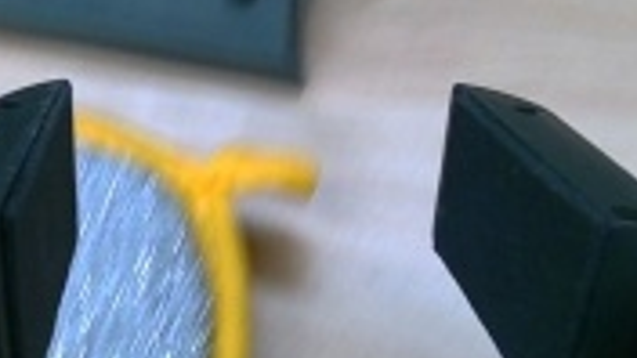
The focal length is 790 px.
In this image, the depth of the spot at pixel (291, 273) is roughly 20 centimeters.
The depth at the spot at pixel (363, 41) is 22 centimeters.
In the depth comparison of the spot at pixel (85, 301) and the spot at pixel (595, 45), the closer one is the spot at pixel (85, 301).
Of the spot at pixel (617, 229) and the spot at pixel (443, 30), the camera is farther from the spot at pixel (443, 30).
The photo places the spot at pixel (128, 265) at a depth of 17 centimeters.
